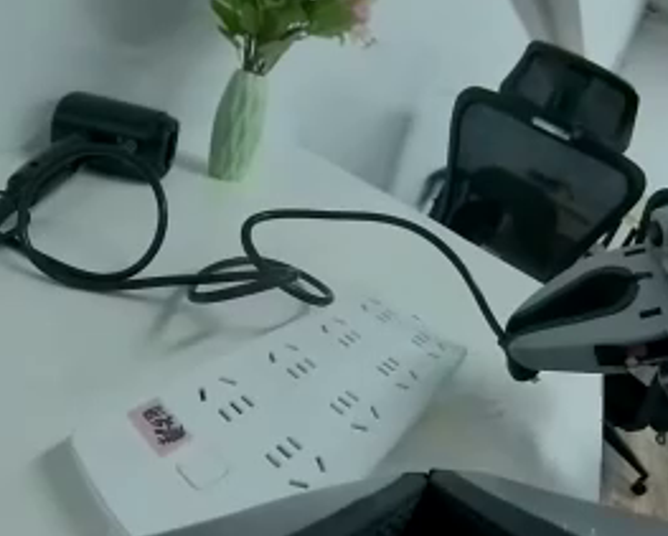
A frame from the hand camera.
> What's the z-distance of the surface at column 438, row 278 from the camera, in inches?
16.2
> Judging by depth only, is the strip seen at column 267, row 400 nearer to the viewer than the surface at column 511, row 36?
Yes.
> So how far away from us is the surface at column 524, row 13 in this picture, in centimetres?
118.6
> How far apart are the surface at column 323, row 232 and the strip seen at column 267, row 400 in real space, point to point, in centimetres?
27.3
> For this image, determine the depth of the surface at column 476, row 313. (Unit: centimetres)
36.6
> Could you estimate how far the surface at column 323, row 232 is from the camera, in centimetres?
42.8
